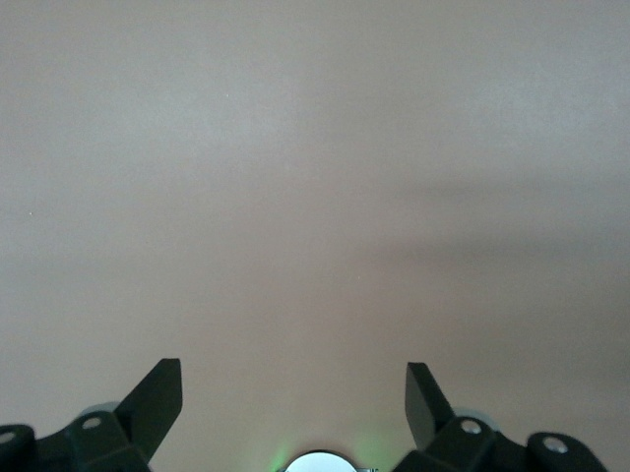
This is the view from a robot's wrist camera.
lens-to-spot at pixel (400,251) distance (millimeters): 607
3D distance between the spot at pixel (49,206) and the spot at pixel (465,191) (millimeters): 662
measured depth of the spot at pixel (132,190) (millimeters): 604
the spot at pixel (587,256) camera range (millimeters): 596
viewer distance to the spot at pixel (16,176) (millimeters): 606
